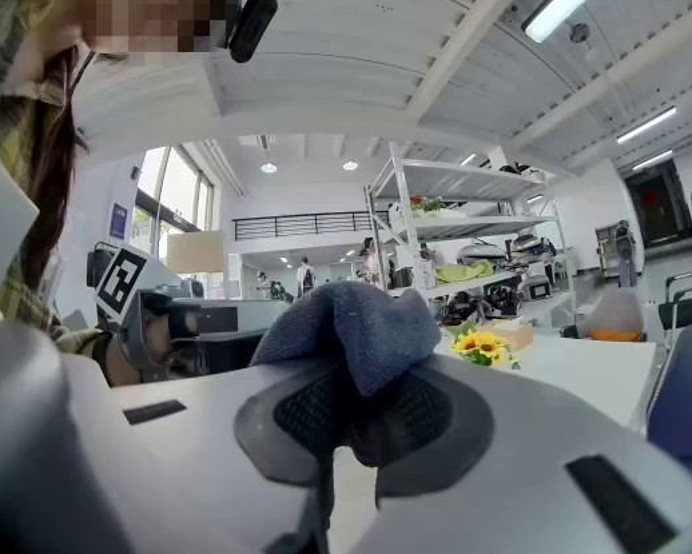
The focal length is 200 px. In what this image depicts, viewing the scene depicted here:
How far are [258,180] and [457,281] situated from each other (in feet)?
26.067

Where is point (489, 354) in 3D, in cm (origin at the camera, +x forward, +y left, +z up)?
(46.1, -37.9, -22.3)

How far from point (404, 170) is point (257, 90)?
1.621 m

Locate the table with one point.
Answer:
[588, 371]

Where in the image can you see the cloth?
[349, 321]

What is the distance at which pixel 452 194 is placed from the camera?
1.763 metres

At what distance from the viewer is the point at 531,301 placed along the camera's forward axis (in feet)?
5.334

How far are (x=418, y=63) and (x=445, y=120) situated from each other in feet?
3.043

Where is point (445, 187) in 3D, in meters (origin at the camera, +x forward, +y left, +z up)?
(1.584, -0.903, 0.803)

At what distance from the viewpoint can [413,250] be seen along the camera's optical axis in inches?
43.59

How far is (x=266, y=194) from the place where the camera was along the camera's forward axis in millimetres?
7111

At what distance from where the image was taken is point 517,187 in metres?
1.625

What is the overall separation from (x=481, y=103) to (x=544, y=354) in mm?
2676

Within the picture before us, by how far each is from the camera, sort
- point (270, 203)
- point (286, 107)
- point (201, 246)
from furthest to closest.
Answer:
point (270, 203)
point (201, 246)
point (286, 107)

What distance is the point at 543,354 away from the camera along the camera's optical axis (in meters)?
0.524

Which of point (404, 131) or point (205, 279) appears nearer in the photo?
point (404, 131)

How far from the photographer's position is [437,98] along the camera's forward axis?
153.5cm

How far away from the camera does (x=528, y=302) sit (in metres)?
1.603

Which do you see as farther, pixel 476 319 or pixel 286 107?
pixel 286 107
